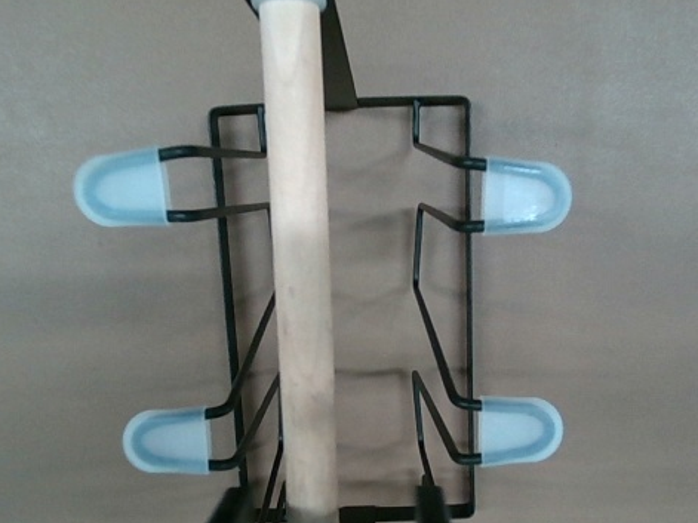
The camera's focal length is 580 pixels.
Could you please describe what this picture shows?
A pale wooden rod stands upright in front of a black wire frame with four translucent bluish tips, against a plain greyish-brown surface.
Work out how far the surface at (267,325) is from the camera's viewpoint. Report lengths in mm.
314 millimetres
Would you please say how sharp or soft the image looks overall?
Slightly soft and a little grainy
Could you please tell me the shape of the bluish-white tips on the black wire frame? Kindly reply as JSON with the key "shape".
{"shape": "rounded, like a U"}
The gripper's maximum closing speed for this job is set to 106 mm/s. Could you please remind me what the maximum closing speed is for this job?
The maximum closing speed is 106 mm/s.
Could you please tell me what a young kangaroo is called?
A joey
